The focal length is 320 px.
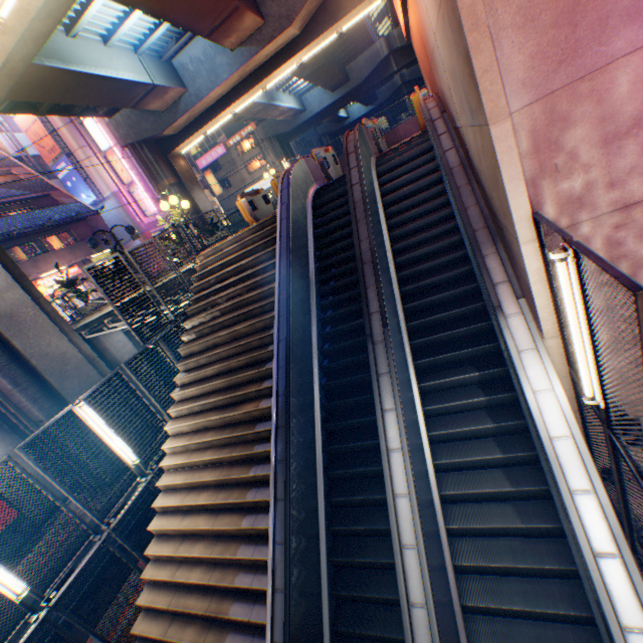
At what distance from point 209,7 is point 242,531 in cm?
1752

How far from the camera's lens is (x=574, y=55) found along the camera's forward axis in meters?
3.20

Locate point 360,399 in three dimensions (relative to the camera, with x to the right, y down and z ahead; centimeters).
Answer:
(75, 151, 623)

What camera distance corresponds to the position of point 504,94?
3482mm

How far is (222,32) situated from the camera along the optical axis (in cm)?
1434

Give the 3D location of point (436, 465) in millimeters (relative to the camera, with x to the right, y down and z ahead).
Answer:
(1821, 2282, 5090)

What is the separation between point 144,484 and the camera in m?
7.39

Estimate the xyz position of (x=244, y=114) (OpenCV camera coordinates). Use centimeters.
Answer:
(-628, -1694, 2625)

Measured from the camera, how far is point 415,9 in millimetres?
7137

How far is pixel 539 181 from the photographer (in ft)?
12.4

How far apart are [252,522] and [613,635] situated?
499cm

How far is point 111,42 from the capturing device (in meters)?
13.4

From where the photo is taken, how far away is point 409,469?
14.0 ft

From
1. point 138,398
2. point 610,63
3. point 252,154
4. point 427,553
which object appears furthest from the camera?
point 252,154

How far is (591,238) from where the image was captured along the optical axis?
3.93m

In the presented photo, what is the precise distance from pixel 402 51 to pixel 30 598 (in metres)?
45.6

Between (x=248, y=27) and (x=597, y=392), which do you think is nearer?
(x=597, y=392)

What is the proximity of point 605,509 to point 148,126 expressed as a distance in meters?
24.6

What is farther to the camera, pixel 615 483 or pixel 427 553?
pixel 615 483

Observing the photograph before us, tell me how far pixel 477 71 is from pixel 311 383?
17.4 feet

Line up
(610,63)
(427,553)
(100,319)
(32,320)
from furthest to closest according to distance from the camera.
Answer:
1. (100,319)
2. (32,320)
3. (427,553)
4. (610,63)

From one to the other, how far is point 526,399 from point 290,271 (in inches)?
194

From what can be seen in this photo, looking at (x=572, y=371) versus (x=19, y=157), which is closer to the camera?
(x=572, y=371)
